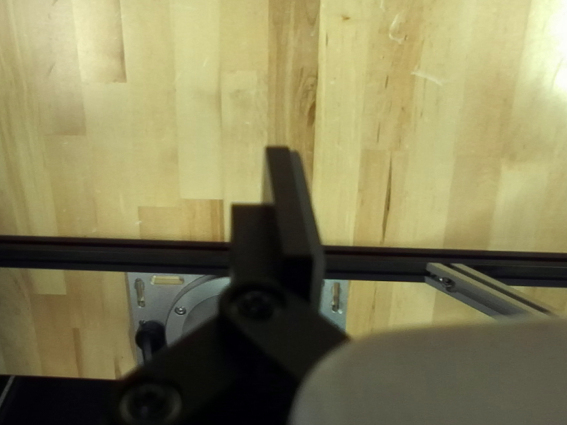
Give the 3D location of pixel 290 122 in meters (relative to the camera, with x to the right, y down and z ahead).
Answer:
(0.004, -0.069, 0.520)

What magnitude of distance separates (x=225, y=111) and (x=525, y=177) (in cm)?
23.2

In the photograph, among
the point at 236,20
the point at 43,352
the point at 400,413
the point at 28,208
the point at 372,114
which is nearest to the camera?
the point at 400,413

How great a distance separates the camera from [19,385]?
1.024 m

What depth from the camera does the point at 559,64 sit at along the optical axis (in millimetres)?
500

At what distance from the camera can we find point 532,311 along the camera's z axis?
50.7cm

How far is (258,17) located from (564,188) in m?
0.266

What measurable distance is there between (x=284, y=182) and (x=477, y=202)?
0.452 meters

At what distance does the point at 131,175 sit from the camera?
1.780 feet

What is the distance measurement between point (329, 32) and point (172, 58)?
11.5cm

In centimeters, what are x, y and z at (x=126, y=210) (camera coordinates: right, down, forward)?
(-13.0, -0.2, 55.9)

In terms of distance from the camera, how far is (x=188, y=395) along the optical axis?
0.314 feet

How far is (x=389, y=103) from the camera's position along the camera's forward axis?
1.684ft

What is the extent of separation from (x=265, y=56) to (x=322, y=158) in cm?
9.2

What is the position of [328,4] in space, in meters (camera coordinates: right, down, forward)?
(0.030, -0.144, 0.477)

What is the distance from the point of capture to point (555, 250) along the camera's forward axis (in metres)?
0.576

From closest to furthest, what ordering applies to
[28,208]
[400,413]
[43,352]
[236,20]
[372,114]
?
1. [400,413]
2. [236,20]
3. [372,114]
4. [28,208]
5. [43,352]

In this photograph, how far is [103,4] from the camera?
0.475m

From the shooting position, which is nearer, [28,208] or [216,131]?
[216,131]

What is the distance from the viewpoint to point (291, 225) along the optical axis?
117 millimetres

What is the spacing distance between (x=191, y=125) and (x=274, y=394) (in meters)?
0.435

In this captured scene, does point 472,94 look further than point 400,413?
Yes

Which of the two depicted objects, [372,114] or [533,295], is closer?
[372,114]
